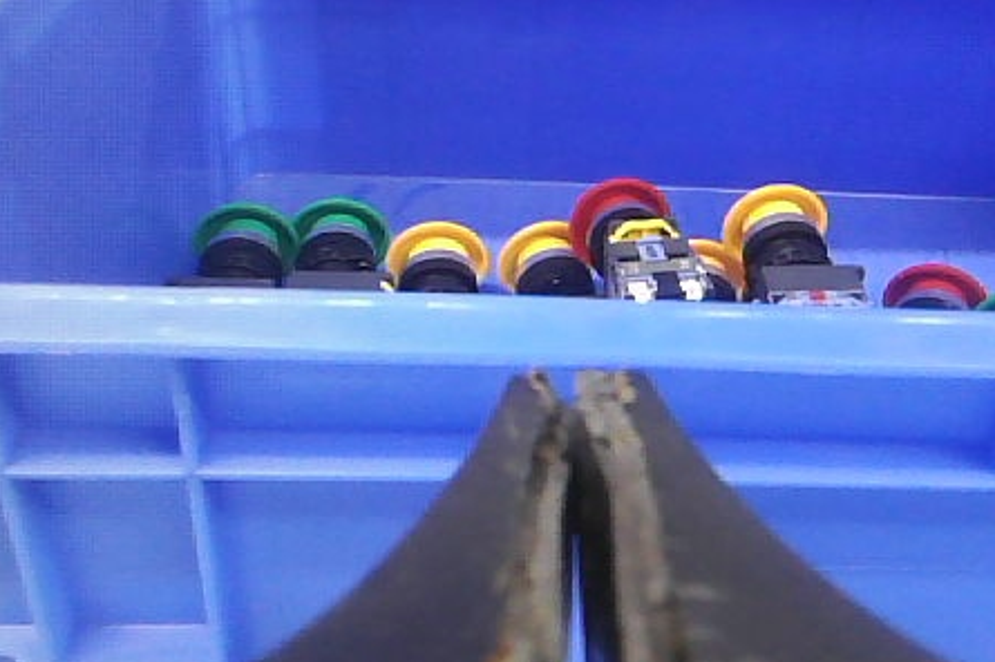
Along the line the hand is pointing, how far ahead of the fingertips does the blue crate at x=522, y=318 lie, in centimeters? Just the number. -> 5.1
